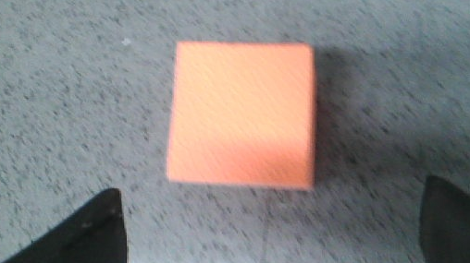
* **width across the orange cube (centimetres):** 6.2
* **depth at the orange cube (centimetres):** 19.4
